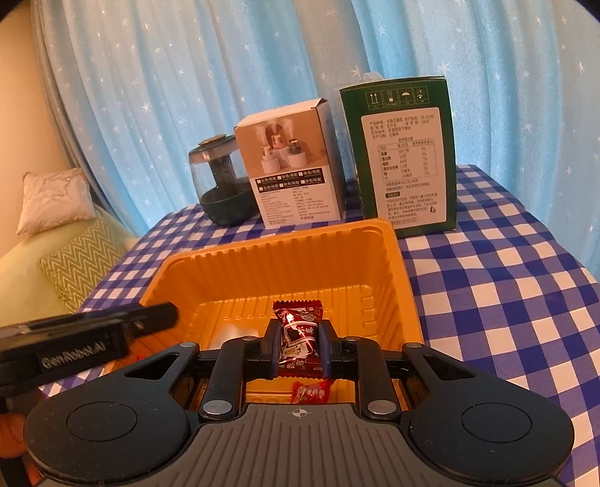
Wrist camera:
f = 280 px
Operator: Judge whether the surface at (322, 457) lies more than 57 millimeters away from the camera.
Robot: Nope
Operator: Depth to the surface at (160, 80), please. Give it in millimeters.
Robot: 691
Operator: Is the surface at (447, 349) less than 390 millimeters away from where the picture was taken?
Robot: Yep
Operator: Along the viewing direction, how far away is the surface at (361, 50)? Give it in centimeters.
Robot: 44.1
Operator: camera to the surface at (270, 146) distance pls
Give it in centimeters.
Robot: 39.6
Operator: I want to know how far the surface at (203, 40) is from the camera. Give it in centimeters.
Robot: 56.4
